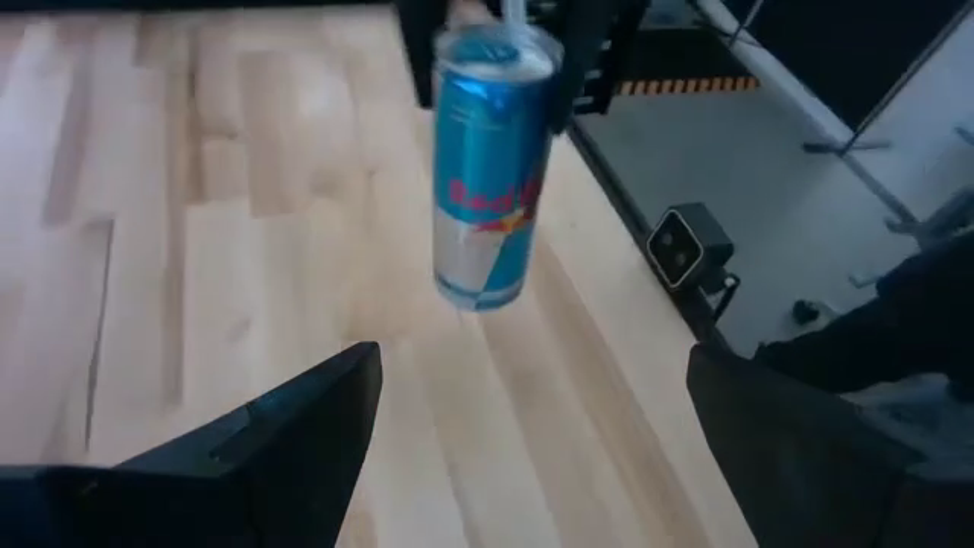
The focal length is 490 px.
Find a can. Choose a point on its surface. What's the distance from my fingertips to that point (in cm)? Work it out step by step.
Where the fingertips would meet: pixel (536, 365), depth ≈ 11.0 cm
Can: pixel (498, 60), depth ≈ 19.0 cm
Ahead = object depth − fingertip depth = 19.0 − 11.0 = 8.0 cm
Right of the fingertips ≈ -0.7 cm
Down from the fingertips ≈ -10.4 cm
Total distance = √(ahead² + right² + down²) = √(8.0² + (-0.7)² + (-10.4)²) = 13.1 cm
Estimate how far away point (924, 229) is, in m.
1.74
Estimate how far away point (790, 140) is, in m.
2.04
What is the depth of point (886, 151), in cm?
195.4
